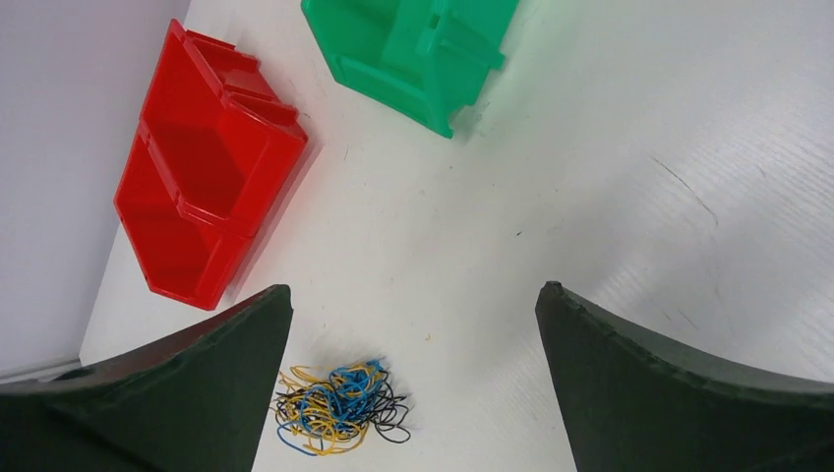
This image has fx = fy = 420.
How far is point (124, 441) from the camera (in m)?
0.065
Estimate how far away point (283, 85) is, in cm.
43.6
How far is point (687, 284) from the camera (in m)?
0.229
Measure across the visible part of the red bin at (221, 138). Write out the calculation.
Physical span ≈ 27.1 cm
Opposite edges: (165, 295), (247, 55)
Apparent span = √((247 - 165)² + (295 - 55)²) = 254 px
